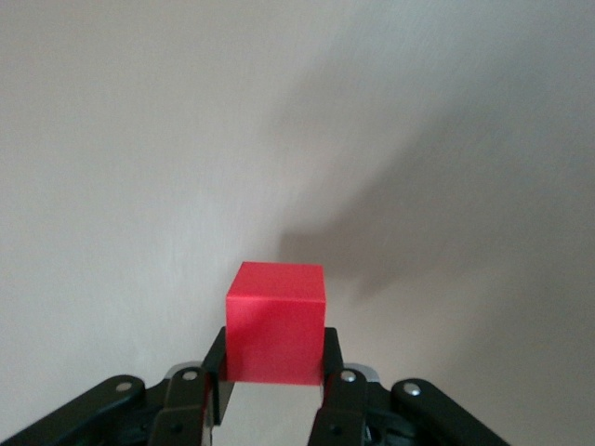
> Along the viewing direction, how far away is the red cube, in centimetres? Roughly is fine. Number only.
13
> How wide is the red cube, for grasping purposes, in centimetres? Roughly is fine. Number only.
3
